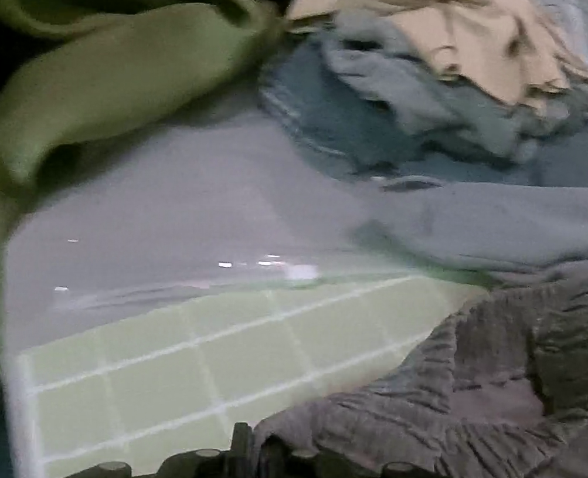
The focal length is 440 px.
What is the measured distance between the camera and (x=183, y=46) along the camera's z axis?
31.1 centimetres

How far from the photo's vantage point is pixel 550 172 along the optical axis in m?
0.307

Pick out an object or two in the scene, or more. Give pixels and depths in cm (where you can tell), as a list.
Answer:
- green cloth (92, 68): 27.4 cm
- grey garment (549, 431)
- green checked sheet (197, 362): 19.6 cm

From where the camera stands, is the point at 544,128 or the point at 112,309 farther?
the point at 544,128

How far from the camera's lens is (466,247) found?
0.253m

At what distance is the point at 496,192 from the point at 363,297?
0.127m

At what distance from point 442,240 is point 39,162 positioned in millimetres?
261

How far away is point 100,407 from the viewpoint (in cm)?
17.2

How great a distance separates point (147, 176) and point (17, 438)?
0.637 ft

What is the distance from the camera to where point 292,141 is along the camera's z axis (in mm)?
343

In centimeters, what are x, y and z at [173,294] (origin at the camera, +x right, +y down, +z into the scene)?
(-6.4, 2.9, 22.4)

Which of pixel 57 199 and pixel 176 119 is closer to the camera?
pixel 57 199

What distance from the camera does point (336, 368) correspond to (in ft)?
0.667

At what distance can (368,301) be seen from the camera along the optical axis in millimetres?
236

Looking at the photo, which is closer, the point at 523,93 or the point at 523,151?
the point at 523,93

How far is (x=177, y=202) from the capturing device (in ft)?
0.903

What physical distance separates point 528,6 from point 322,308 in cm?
33.4

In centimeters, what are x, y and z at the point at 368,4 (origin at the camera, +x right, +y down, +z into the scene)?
(5.9, -18.3, 29.6)
